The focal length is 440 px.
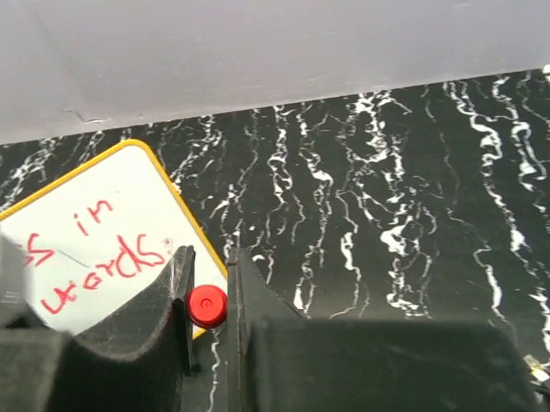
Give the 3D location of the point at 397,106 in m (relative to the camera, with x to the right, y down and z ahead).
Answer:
(0.180, -0.148, 0.666)

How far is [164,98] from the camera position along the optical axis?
2.457ft

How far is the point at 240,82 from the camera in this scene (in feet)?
2.35

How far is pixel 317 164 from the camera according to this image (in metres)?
0.62

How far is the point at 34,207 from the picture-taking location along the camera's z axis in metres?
0.39

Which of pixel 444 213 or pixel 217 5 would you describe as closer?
pixel 444 213

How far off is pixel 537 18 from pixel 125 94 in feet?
2.07

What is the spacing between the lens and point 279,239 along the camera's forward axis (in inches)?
21.47

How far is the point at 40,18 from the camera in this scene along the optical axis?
657 millimetres

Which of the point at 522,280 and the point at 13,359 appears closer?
the point at 13,359

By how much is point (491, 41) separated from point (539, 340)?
1.404ft

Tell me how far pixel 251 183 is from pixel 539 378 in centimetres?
38.9

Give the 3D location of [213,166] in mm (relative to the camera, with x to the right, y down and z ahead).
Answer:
(-94, -61, 659)

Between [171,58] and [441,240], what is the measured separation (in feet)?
1.59

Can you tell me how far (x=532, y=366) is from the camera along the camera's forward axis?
40.1 cm

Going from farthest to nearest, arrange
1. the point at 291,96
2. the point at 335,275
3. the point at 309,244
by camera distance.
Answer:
the point at 291,96 → the point at 309,244 → the point at 335,275

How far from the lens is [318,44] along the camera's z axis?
65.9cm
